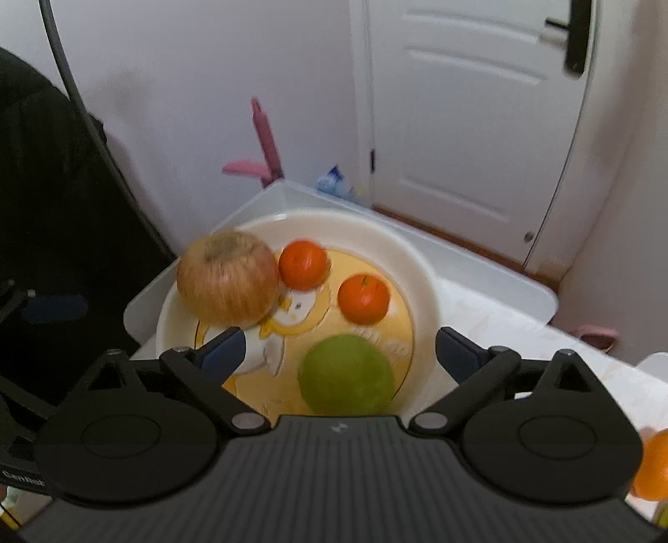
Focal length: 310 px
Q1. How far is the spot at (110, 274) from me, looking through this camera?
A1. 43.9 cm

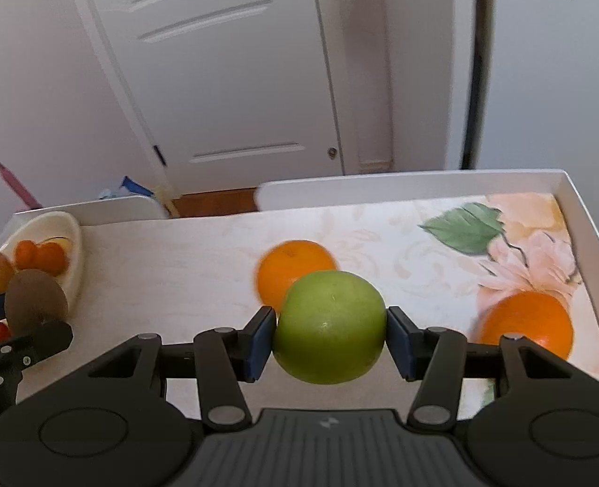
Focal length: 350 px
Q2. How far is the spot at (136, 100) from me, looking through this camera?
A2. 118.2 cm

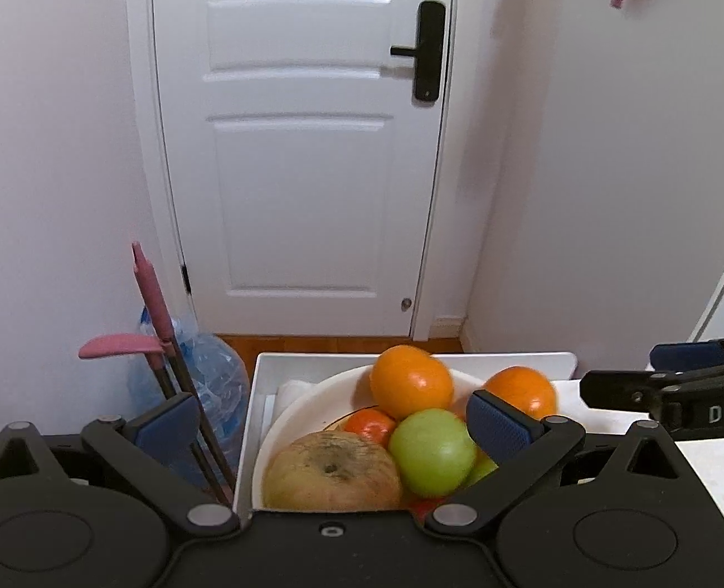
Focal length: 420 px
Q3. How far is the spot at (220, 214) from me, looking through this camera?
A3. 116.4 cm

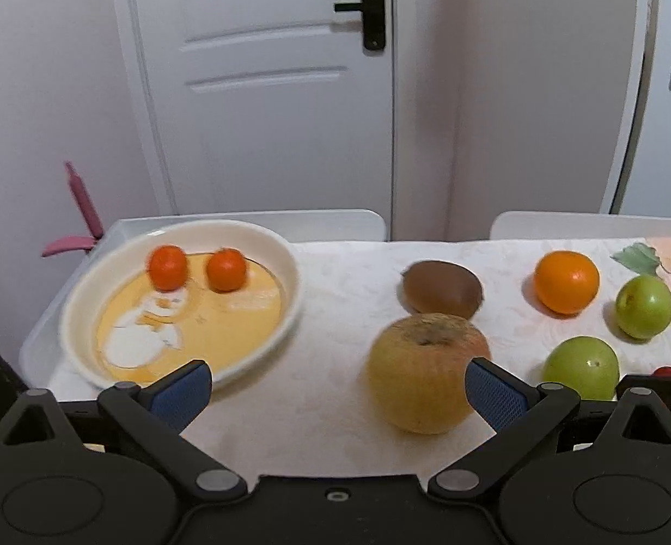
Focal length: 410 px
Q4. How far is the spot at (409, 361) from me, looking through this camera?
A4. 20.5 cm

